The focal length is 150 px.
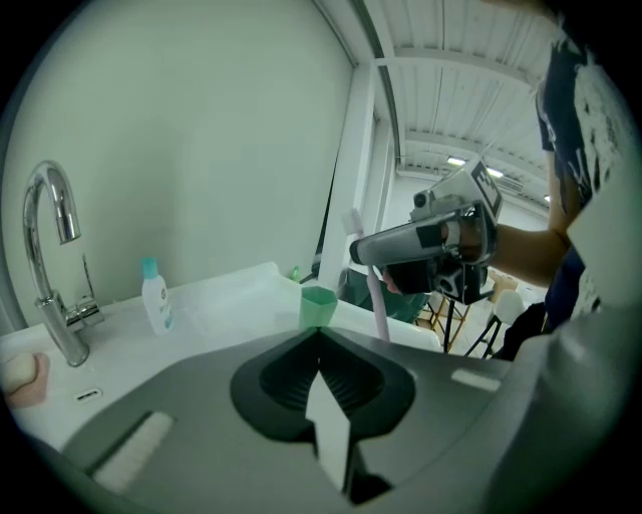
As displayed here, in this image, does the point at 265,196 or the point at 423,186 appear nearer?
the point at 265,196

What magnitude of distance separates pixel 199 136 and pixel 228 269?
0.49m

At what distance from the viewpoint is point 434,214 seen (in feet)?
0.47

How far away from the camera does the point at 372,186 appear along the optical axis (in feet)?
6.04

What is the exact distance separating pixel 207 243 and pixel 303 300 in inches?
17.08

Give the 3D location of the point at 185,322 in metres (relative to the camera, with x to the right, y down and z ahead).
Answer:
(-0.256, 0.128, 0.219)

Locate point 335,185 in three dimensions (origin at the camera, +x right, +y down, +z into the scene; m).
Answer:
(0.126, -0.556, 1.126)

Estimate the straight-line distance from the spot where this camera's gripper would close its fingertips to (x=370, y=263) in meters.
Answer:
0.06

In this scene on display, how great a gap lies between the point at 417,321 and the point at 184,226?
2.23 m

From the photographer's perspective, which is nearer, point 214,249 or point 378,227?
point 214,249

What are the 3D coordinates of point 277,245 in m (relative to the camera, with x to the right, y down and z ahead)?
(-0.231, -0.056, 0.810)

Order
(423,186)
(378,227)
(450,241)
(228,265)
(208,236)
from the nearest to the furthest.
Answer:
(450,241) → (208,236) → (228,265) → (378,227) → (423,186)

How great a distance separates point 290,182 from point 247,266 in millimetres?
477

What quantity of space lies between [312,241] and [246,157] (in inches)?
29.69

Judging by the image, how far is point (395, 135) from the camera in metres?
2.01

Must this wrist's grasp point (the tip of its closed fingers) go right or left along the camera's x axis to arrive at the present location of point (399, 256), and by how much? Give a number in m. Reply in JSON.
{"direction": "right", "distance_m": 0.059}

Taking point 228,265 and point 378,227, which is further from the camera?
point 378,227

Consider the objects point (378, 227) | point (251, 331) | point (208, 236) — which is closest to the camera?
point (251, 331)

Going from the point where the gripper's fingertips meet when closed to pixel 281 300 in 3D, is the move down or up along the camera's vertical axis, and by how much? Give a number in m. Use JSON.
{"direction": "down", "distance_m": 0.069}

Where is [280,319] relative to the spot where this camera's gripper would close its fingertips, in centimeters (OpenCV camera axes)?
(-9.9, 9.6, 22.1)

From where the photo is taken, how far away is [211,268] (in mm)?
495

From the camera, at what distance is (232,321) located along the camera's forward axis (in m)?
0.29

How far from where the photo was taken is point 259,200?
60.7cm

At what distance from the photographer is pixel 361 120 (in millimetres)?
952

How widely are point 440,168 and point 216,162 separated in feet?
13.75

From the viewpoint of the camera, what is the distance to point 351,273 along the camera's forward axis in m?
1.17

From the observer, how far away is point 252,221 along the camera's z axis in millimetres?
612
